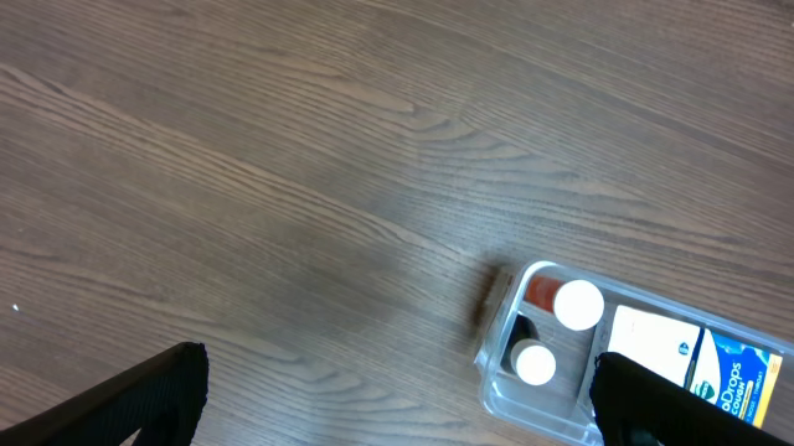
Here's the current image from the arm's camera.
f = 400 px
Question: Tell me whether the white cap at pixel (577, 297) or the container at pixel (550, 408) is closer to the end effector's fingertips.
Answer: the white cap

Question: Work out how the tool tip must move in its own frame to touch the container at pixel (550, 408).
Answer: 155 mm right, 277 mm down and 214 mm forward

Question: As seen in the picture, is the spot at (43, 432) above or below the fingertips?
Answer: below

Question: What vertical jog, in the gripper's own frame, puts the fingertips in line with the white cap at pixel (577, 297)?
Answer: 96 mm down

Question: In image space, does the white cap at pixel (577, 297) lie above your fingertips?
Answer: yes

